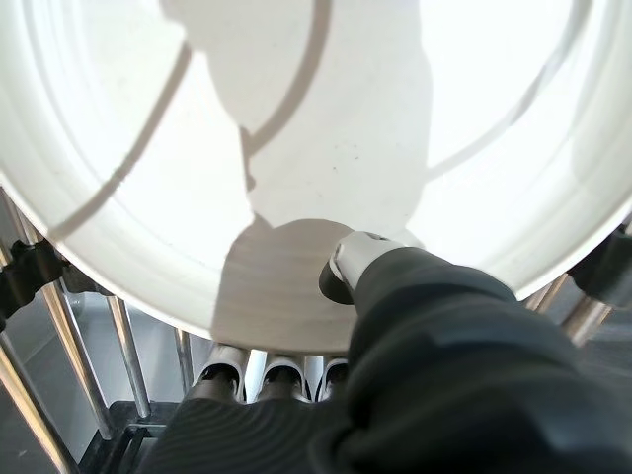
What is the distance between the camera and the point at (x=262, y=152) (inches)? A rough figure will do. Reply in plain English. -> That's 5 inches.
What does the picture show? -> A black and silver robotic hand is at a large pale round dish, with metal rods behind it.
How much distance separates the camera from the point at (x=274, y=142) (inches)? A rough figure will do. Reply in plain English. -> About 5 inches.
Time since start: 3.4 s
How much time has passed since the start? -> 3.4 seconds
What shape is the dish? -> The dish is round.
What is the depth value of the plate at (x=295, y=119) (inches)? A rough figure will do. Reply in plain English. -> Depth: 4 inches.
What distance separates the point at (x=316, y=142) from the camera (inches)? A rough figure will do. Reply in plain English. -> That's 5 inches.
